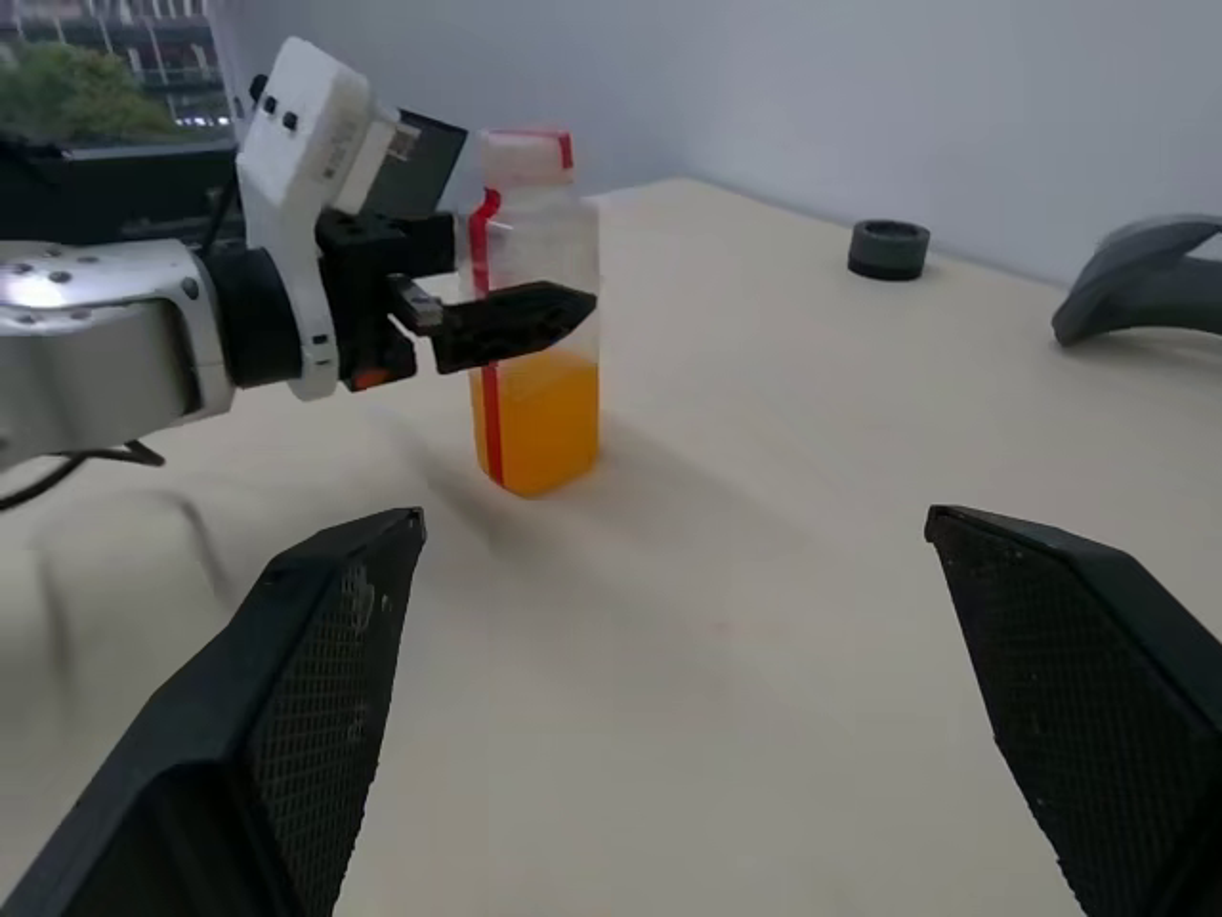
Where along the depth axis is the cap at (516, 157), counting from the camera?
Roughly 30.8 cm
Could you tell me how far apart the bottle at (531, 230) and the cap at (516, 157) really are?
Roughly 3.0 cm
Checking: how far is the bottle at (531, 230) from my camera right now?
Roughly 31.9 cm
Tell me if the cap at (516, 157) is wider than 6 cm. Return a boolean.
False
